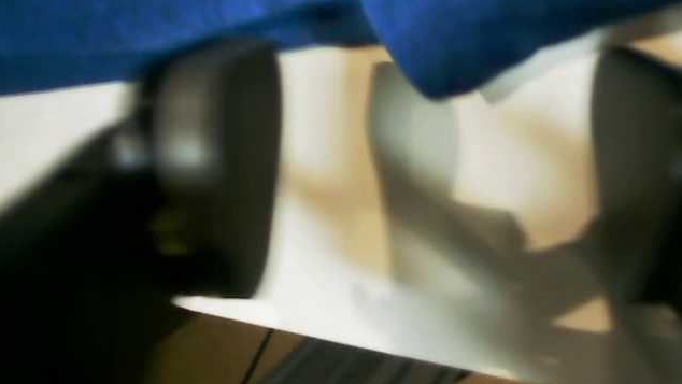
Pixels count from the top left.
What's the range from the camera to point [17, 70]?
Approximately 23.2 cm
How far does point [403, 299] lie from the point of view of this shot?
Approximately 18.1 cm
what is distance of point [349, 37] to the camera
Approximately 15.4 cm
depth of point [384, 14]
Approximately 11.8 cm
